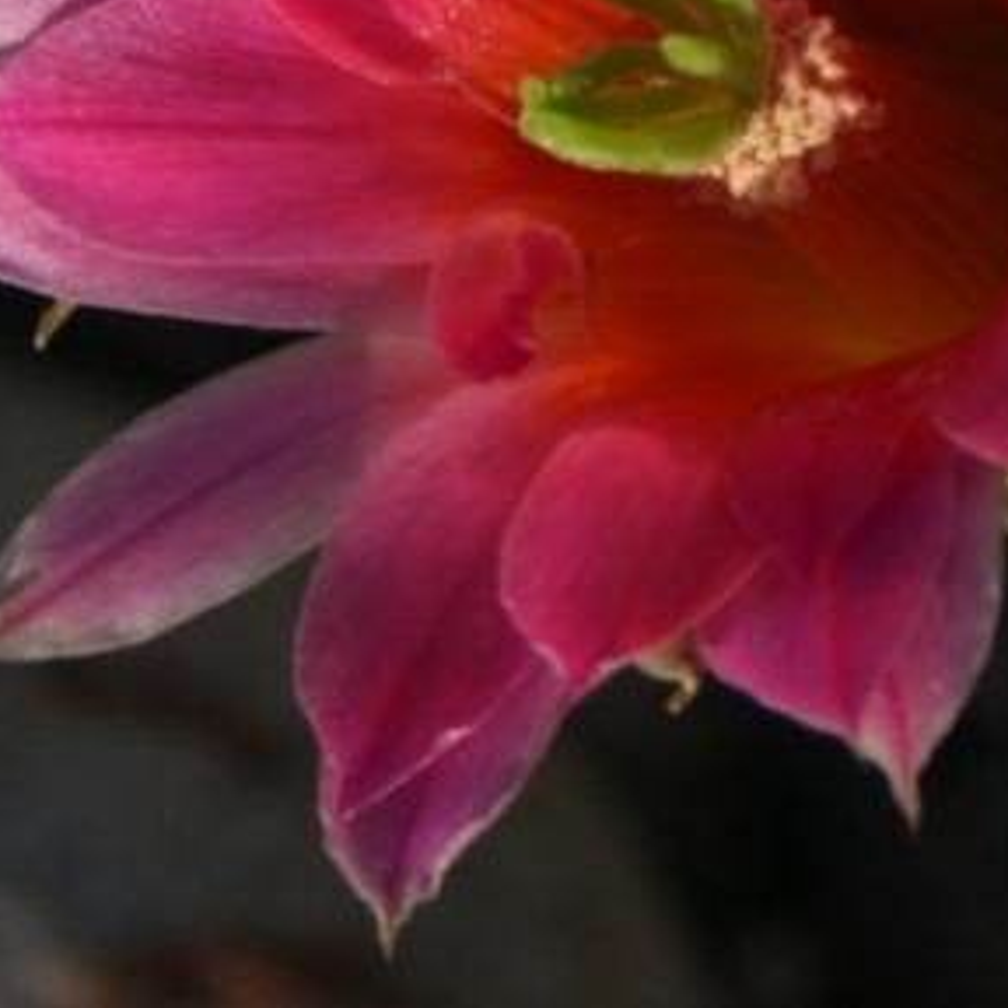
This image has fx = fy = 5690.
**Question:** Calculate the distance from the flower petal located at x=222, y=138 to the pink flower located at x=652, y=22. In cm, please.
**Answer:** 2.1

